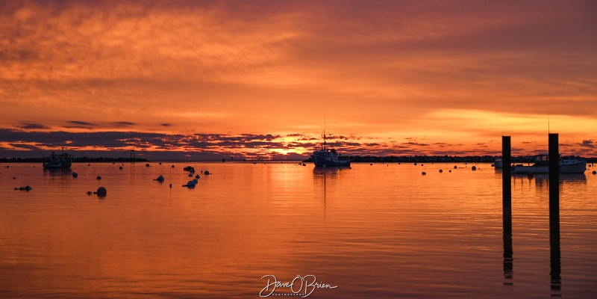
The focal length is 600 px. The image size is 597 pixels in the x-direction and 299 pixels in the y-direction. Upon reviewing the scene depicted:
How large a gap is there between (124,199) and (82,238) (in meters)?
24.7

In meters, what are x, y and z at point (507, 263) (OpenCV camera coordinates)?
(7.43, 4.05, 21.20)

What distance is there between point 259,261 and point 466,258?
773cm

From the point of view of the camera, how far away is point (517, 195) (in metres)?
57.2

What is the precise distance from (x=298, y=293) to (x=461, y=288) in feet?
15.7

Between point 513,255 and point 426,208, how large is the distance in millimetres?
19472

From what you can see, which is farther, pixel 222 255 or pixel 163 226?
pixel 163 226

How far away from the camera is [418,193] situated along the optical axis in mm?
60688

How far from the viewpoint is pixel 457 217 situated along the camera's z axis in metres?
36.2

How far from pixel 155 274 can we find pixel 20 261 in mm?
5944

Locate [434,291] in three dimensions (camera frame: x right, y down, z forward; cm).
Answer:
(389, 406, 1702)

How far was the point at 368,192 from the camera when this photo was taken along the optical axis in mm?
62000

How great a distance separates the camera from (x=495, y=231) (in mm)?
29797

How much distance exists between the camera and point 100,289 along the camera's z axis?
17.6m

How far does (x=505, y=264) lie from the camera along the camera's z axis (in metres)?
20.9

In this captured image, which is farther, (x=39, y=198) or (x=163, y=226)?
(x=39, y=198)

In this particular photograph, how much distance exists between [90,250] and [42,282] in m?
5.88

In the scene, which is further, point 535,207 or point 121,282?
point 535,207

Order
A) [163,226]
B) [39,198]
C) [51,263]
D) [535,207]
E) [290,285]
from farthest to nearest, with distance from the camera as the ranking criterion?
[39,198] > [535,207] > [163,226] > [51,263] > [290,285]

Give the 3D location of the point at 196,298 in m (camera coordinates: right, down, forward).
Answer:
(-2.82, 4.12, 16.50)

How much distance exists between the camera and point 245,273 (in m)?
19.9

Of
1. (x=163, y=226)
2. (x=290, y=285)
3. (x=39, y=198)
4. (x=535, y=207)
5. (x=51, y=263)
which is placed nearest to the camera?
(x=290, y=285)

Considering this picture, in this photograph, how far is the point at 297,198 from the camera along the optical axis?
5397 cm
